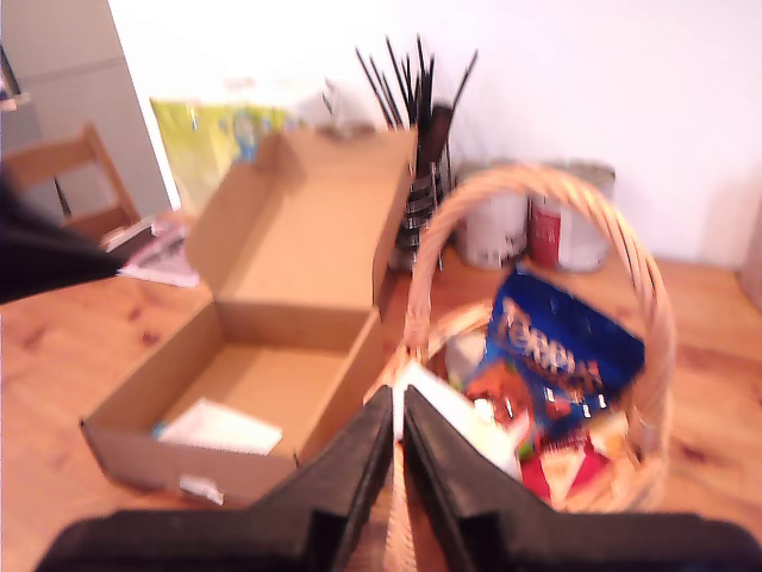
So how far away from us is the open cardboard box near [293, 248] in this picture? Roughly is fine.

About 632 mm

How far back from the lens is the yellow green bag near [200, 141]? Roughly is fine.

About 883 mm

